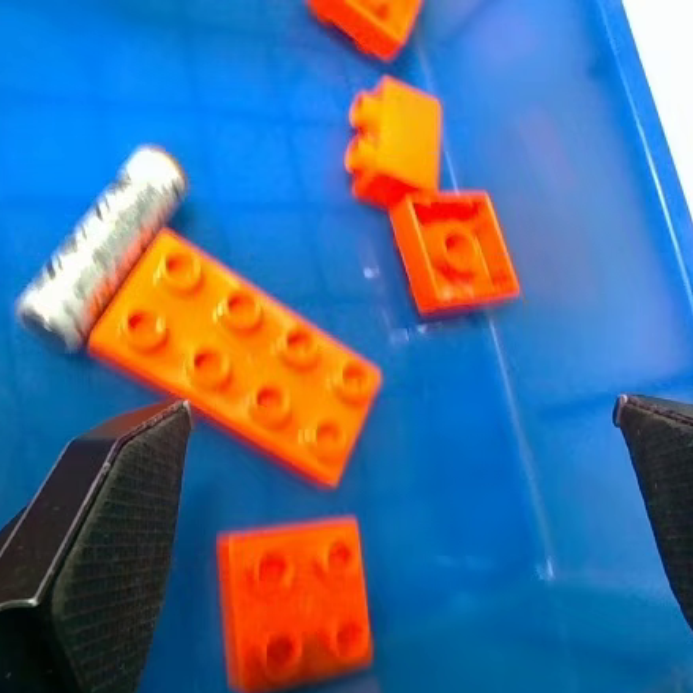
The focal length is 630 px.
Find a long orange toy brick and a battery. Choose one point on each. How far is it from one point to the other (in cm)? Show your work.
Long orange toy brick: pixel (235, 355), depth ≈ 13.7 cm
Battery: pixel (100, 247), depth ≈ 12.7 cm
Gap across the image ≈ 3.5 cm
Depth gap = 13.7 - 12.7 = 1.0 cm
Distance = √(gap across the image² + depth gap²) = √(3.5² + 1.0²) = 3.6 cm
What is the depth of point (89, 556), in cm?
6.4
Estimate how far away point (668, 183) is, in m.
0.144
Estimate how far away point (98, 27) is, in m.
0.155
